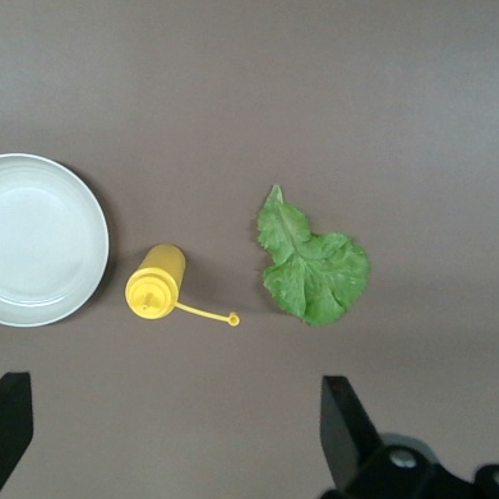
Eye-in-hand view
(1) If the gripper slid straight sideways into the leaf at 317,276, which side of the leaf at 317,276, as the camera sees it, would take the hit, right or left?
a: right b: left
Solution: b
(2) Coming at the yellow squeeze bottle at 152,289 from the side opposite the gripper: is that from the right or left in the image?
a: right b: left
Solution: b
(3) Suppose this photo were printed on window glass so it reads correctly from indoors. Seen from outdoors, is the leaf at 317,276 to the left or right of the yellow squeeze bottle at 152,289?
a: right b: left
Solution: b
